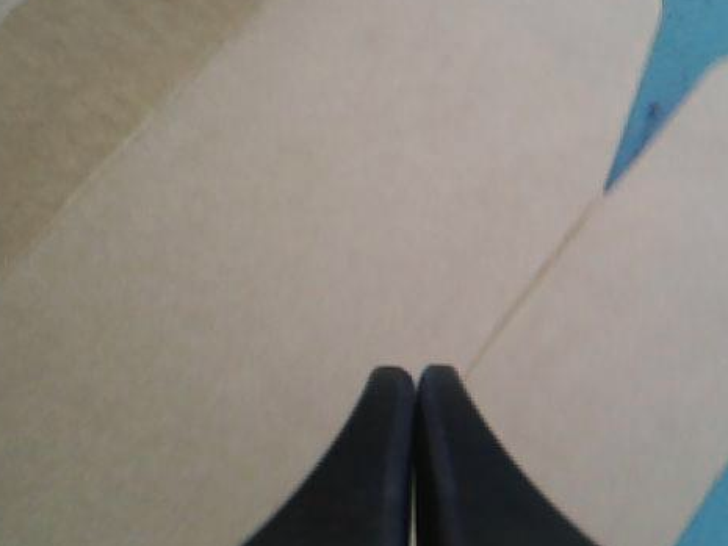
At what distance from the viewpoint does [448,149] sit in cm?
35.8

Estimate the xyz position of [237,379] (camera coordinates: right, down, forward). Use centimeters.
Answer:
(-5.1, 4.3, 32.3)

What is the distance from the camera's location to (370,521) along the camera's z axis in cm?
7.9

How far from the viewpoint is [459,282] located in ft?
1.11

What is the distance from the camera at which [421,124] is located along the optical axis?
36.0 centimetres

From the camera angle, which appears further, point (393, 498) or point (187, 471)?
point (187, 471)

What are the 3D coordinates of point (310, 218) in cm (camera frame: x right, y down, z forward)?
(-2.4, -2.4, 34.3)

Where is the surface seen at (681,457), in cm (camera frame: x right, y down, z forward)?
(13.2, 7.6, 32.3)

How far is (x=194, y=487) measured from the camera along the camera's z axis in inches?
12.26

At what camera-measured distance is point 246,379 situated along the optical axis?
1.059ft

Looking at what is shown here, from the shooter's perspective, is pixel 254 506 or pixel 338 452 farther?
pixel 254 506

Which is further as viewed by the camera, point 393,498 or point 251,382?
point 251,382

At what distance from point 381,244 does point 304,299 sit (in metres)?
0.04

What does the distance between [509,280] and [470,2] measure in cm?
14.8

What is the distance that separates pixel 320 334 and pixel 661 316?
15.1 centimetres

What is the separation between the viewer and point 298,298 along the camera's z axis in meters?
0.33

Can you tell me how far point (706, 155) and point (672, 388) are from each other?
11.8 cm

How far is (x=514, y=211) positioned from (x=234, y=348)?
0.14 meters

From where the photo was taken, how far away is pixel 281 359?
1.068 feet

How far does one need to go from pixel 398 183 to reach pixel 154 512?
168 mm

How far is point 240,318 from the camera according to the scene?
0.33 meters
